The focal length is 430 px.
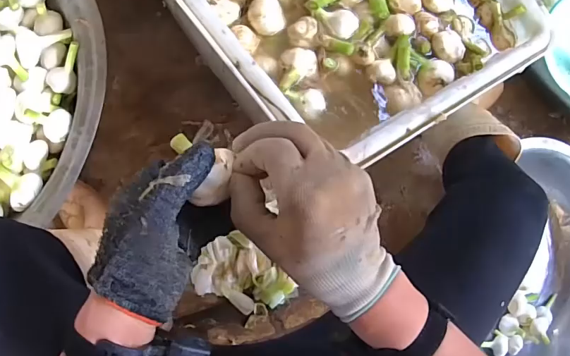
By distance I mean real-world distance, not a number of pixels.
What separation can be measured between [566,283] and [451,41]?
73.9 centimetres

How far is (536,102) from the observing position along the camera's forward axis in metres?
0.967

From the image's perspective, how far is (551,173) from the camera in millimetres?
885

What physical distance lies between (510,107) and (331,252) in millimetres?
919

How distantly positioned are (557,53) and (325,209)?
77.3 centimetres

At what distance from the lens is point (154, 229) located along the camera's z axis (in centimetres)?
26.6

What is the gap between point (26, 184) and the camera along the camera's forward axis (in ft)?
2.167

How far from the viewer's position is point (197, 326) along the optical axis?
2.587ft

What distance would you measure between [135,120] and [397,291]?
2.341 ft

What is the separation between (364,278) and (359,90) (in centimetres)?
36.8

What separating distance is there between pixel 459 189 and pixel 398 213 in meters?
0.435

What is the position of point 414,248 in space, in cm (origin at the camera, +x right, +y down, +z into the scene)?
(15.9, 8.3, 50.9)

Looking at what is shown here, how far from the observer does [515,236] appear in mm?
441

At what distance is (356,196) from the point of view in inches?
10.62

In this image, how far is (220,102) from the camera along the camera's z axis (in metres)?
0.863

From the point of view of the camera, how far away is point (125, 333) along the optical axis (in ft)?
0.864

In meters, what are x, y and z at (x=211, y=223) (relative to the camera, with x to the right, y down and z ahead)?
(-0.058, 0.036, 0.339)

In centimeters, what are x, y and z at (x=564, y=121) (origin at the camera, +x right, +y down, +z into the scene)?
(75.7, -19.0, 99.8)
